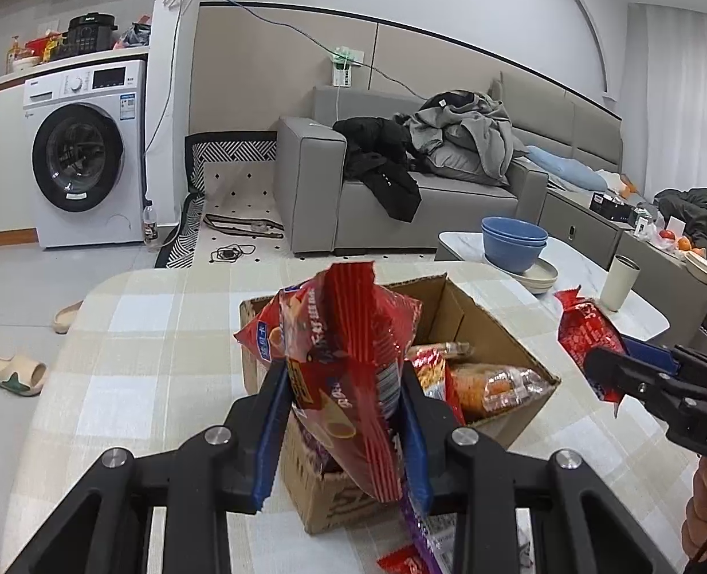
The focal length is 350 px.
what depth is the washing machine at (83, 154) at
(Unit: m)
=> Maybe 1.62 m.
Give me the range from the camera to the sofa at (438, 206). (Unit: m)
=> I'd estimate 2.17 m.
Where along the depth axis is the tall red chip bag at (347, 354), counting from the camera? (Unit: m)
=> It's 0.09 m away.
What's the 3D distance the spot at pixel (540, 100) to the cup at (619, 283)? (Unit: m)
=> Approximately 2.74 m.
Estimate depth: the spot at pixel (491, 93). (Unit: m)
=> Estimated at 2.76 m.
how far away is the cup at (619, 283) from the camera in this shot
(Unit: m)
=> I'd estimate 1.04 m.
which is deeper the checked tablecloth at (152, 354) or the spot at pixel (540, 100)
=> It would be the spot at pixel (540, 100).
